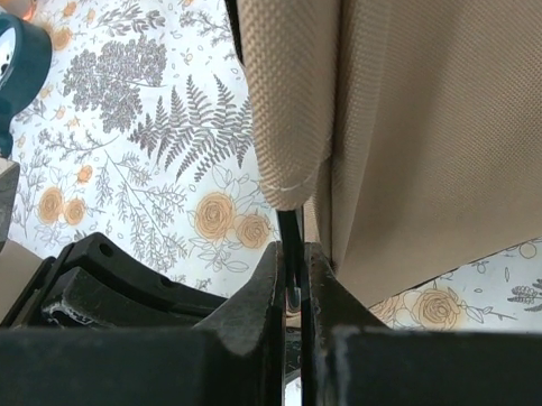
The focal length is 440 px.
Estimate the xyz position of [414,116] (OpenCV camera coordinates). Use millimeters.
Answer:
(45, -27, 135)

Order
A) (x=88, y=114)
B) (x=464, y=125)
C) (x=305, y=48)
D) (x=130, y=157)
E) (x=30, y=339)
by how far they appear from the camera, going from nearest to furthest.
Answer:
(x=30, y=339) < (x=305, y=48) < (x=464, y=125) < (x=130, y=157) < (x=88, y=114)

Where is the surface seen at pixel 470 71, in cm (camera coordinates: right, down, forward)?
(6.1, -4.0, 12.9)

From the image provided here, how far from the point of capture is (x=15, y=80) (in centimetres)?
51.0

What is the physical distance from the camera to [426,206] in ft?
0.554

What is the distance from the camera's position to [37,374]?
3.3 centimetres

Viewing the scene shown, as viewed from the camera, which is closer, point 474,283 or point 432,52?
point 432,52

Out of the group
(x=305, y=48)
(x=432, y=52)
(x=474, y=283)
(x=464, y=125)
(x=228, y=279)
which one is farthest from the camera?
(x=228, y=279)

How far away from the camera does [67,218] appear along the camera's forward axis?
0.457 meters

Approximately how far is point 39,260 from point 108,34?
362mm

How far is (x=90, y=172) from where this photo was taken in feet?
1.491

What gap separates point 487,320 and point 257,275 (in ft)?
0.658

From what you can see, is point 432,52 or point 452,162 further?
point 452,162

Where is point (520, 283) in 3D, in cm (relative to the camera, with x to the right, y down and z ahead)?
(14.6, 4.7, 24.8)

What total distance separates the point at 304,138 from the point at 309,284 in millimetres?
35

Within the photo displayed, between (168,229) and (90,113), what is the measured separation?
177mm

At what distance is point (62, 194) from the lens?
470mm

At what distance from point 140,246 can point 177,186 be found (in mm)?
64

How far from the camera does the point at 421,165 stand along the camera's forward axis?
15.2 centimetres

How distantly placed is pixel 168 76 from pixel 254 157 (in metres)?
0.137

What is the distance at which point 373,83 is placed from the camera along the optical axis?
0.301 ft

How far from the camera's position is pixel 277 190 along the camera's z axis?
101 mm

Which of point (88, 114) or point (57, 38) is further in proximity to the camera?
point (57, 38)
